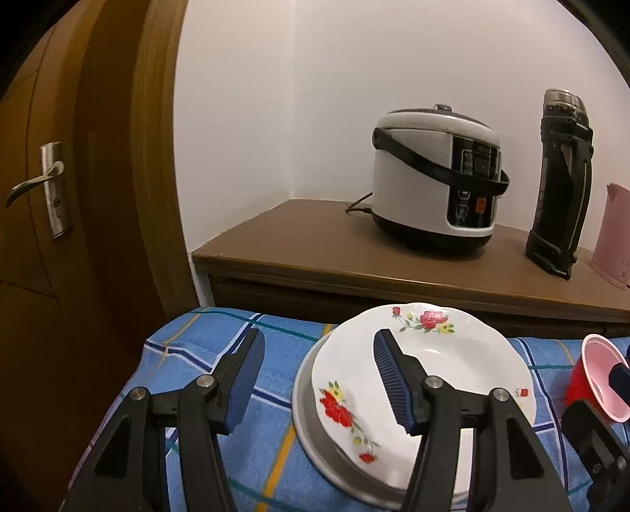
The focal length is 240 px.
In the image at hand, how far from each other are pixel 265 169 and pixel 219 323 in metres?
0.367

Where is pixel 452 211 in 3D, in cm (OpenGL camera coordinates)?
(17.2, 7.6, -26.7)

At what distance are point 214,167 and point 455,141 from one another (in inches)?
13.46

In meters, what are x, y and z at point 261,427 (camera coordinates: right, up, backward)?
(-0.041, -0.114, -0.146)

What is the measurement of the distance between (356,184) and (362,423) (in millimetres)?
576

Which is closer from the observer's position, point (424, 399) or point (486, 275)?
point (424, 399)

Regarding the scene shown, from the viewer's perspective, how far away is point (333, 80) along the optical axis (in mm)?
487

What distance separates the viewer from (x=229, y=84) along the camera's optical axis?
29.5 centimetres

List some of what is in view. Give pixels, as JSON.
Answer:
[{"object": "lever handle", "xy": [34, 182]}]

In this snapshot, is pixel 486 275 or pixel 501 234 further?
pixel 501 234

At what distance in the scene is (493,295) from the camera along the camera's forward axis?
0.227m

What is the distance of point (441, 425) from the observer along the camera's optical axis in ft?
0.174

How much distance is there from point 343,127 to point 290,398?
23.83 inches

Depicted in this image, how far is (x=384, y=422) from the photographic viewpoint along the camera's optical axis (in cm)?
14.9

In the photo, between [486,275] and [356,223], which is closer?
[486,275]

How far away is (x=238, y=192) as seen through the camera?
1.336 ft

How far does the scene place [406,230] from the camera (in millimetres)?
310

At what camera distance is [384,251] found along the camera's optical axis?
32.7 centimetres
